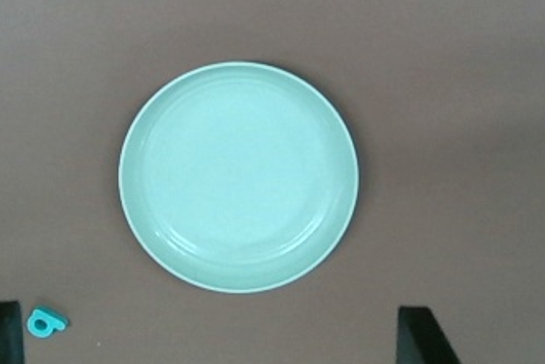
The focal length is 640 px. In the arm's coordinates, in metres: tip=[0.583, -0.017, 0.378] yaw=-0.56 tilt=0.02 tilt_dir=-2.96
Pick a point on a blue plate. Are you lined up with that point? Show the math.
Blue plate: pixel (237, 168)
Going straight down, the gripper lands at: (248, 100)
Offset right in the picture ≈ -0.009 m
Offset up in the picture ≈ -0.060 m
Picture right, in the arm's axes = (cos(yaw), sin(yaw)) = (cos(-0.56), sin(-0.56)) = (0.847, -0.531)
Picture up, in the arm's axes = (-sin(yaw), cos(yaw)) = (0.531, 0.847)
Move = offset right × picture right + offset up × picture up = -0.009 × (0.847, -0.531) + (-0.060) × (0.531, 0.847) = (-0.039, -0.046) m
Target = tip + move = (0.583, -0.017) + (-0.039, -0.046) = (0.544, -0.063) m
Distance to move = √((-0.039)² + (-0.046)²) = 0.060 m
Lined up (within 0.02 m)? 0.060 ≥ 0.02, so no
